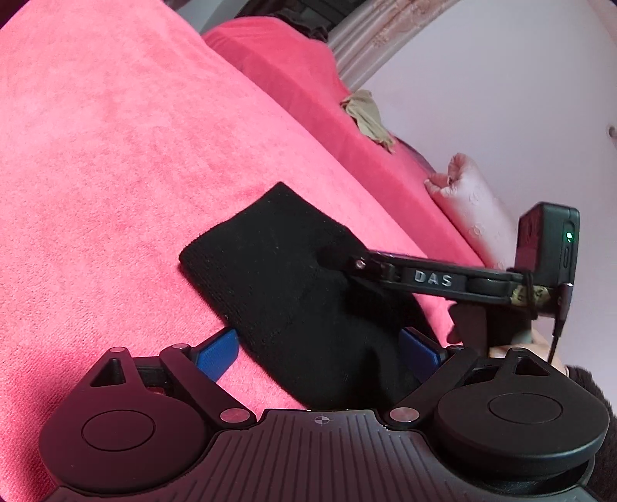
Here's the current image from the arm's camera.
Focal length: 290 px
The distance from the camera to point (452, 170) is 0.956 m.
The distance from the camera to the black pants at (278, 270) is 0.183 m.
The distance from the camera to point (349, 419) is 0.060 m.
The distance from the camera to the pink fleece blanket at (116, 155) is 0.148 m.
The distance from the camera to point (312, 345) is 0.166 m.
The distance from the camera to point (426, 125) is 1.229 m.
